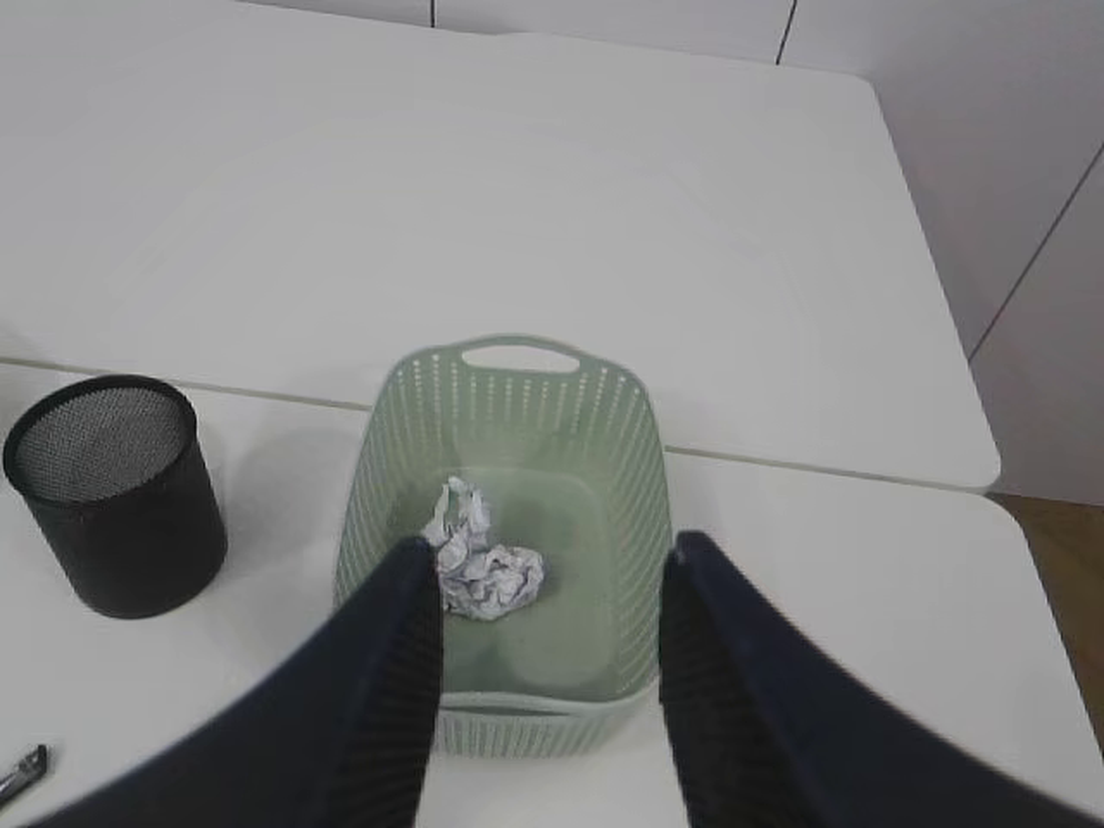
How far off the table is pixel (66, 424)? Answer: approx. 8.4 centimeters
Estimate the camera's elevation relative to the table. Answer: approx. 42.7 centimeters
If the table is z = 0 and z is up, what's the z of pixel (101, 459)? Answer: approx. 4.9 centimeters
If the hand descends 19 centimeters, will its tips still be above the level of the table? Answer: yes
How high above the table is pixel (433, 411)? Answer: approx. 4.6 centimeters
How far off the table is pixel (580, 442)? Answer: approx. 2.9 centimeters
